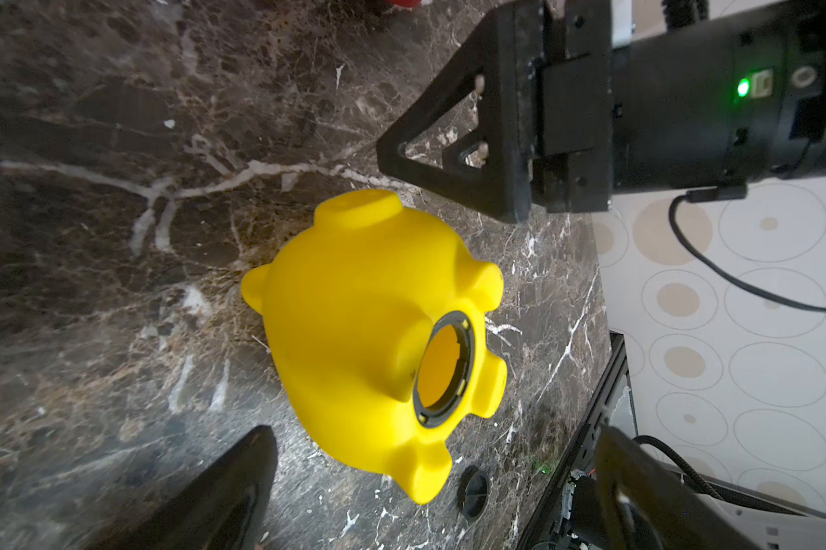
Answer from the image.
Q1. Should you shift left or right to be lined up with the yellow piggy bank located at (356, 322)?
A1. Left.

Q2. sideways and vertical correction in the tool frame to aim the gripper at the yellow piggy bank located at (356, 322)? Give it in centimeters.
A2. Left: 2.6cm, up: 2.3cm.

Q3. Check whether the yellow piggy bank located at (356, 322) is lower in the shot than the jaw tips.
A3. No.

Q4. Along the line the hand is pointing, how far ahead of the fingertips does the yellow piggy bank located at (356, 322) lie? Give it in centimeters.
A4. 2.5cm.

